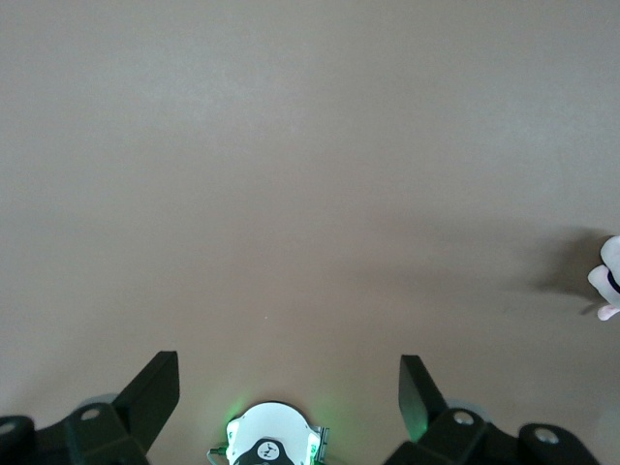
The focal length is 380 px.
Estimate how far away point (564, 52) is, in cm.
56.2
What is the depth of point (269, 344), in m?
0.690
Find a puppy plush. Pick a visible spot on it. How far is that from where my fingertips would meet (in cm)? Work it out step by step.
Where the fingertips would meet: pixel (289, 378), depth ~ 16.4 cm
Puppy plush: pixel (604, 276), depth ~ 62.2 cm
Forward = object depth - fingertip depth = 62.2 - 16.4 = 45.8 cm
Right of the fingertips ~ 49.7 cm
Down from the fingertips ~ 0.5 cm
Straight-line distance = sqrt(forward**2 + right**2 + down**2) = sqrt(45.8**2 + 49.7**2 + 0.5**2) = 67.6 cm
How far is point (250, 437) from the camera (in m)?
0.704
